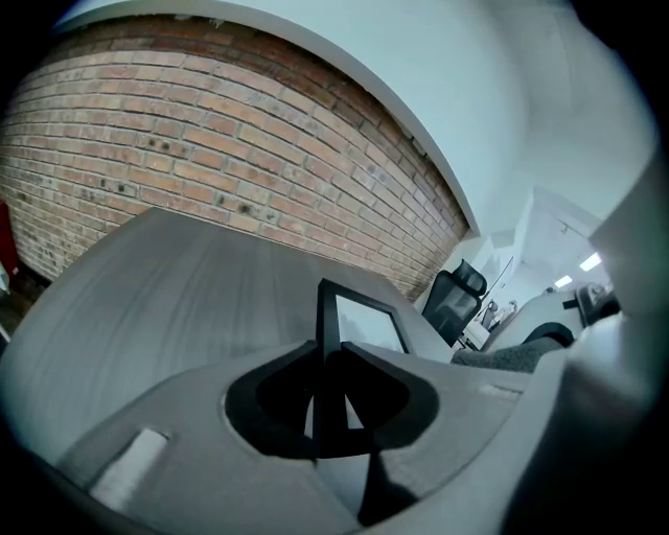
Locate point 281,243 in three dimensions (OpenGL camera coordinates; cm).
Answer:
(-21.4, 9.7, -64.3)

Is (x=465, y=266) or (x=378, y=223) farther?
(x=465, y=266)

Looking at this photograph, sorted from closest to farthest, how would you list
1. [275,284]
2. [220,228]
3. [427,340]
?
[275,284] → [220,228] → [427,340]

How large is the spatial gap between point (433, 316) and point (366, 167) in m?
1.13

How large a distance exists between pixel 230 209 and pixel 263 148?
24.3cm

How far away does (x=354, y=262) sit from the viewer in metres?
0.86

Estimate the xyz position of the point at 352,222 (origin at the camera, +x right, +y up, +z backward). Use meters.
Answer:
(0.093, 0.209, -0.715)

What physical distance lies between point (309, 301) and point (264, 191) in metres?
0.42

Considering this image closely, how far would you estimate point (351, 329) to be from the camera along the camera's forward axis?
5.60 inches

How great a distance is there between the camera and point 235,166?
16.95 inches

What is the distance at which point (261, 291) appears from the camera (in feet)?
1.20

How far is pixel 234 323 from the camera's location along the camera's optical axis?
256 mm

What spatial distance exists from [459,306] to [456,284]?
18.7 centimetres

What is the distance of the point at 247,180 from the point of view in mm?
469

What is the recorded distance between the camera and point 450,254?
4.104 ft

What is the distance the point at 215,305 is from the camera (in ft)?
0.86

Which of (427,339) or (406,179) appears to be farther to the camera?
(406,179)
